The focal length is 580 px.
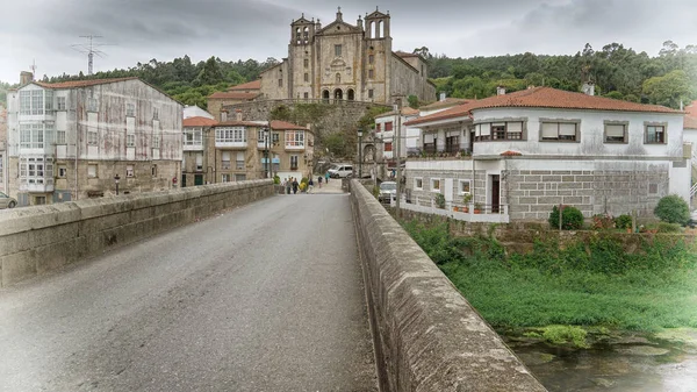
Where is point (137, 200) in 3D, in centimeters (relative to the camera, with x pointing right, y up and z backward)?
(-395, -9, -1082)

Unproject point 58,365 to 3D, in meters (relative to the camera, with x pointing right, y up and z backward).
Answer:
(-2.03, -1.19, -4.05)

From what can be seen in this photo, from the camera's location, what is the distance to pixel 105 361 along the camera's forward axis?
164 inches

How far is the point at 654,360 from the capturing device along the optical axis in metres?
18.2

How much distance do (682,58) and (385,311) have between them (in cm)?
465

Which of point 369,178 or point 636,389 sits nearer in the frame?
point 636,389

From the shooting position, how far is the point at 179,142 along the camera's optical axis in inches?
1956

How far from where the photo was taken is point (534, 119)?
3284 centimetres

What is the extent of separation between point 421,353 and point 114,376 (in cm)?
244

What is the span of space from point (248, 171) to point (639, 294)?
147 feet

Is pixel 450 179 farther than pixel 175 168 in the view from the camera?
No

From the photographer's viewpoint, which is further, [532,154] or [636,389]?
[532,154]

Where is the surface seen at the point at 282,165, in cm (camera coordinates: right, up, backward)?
(-778, 358, -6850)

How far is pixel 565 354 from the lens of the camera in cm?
1895

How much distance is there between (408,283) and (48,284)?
4.79 meters

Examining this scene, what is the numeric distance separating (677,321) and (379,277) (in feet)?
70.4

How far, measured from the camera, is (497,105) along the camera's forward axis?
33469 millimetres

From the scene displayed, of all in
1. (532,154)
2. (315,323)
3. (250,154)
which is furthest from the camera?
(250,154)

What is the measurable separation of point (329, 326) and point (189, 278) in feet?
8.92

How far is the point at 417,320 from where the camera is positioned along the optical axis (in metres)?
2.85

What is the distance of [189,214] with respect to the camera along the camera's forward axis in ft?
48.0

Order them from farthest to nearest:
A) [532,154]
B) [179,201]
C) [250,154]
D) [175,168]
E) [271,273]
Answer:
[250,154]
[175,168]
[532,154]
[179,201]
[271,273]

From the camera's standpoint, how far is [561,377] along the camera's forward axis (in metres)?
16.9
